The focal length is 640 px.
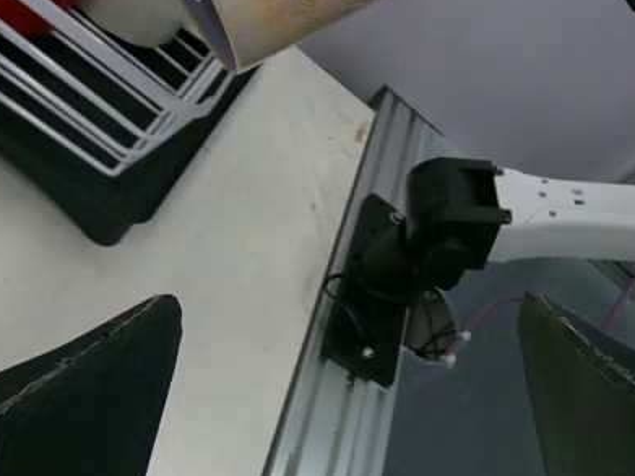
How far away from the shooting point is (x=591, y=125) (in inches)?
29.46

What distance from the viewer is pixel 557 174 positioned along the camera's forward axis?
80.3cm

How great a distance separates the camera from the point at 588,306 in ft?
2.73

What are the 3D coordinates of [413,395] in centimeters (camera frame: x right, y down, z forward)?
(8.4, 13.8, 55.1)

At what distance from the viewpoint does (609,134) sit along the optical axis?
749 millimetres

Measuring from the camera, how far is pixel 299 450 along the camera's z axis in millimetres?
459

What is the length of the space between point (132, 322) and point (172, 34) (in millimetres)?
415

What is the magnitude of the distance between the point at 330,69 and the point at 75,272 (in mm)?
460

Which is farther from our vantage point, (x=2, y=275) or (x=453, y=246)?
(x=453, y=246)

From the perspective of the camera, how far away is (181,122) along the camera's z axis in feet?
1.26

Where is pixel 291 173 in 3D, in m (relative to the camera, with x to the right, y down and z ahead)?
(-0.024, -0.062, 0.605)

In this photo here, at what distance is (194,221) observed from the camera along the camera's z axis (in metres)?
0.51

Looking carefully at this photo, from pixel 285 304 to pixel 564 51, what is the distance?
443mm

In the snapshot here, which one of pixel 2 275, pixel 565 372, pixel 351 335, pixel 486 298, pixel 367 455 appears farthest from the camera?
pixel 486 298

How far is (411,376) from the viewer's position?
0.56m

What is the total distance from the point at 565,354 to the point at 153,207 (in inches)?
14.08

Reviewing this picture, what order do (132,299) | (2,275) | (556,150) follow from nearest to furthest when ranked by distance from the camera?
1. (2,275)
2. (132,299)
3. (556,150)

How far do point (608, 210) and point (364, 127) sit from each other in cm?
32.1

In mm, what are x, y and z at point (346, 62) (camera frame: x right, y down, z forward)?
(37, -214, 772)

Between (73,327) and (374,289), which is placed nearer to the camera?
(73,327)

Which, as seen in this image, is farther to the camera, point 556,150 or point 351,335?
point 556,150

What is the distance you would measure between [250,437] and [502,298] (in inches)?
14.77

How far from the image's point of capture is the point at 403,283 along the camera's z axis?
523mm
